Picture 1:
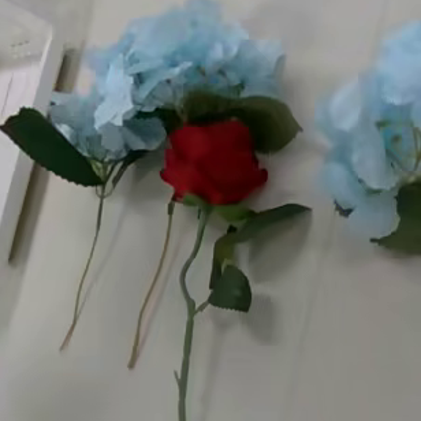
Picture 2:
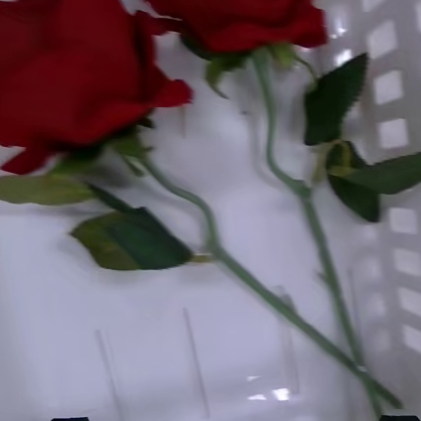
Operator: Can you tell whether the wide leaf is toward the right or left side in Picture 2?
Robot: Right.
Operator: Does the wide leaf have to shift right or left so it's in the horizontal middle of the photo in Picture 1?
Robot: Right.
